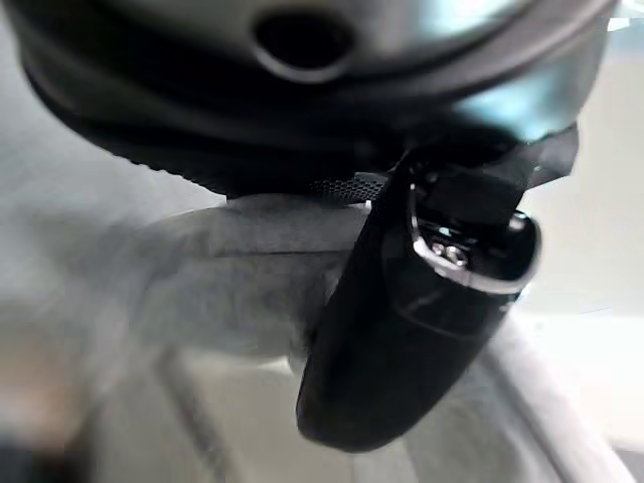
How far is point (x=568, y=121) from where the picture was taken? Answer in a sentence.
Point (x=568, y=121) sits about 61 mm away.
the depth at point (x=577, y=433)? Tell me briefly.
Depth: 73 mm.
I'd like to know the distance between point (x=382, y=267) and point (x=304, y=239). Tell me briefly.
Approximately 31 mm.
What depth does the camera see point (x=507, y=364) at? Tell me briefly.
About 79 mm from the camera.
Which one is more in the foreground, point (x=304, y=239) or point (x=382, y=267)? Answer in a sentence.
It's point (x=382, y=267).
What depth does the camera see point (x=536, y=110) at? Answer in a sentence.
That's 57 mm.
Where along the depth axis is point (x=542, y=357), counting from the camera? Answer in a sentence.
The camera is 81 mm from point (x=542, y=357).
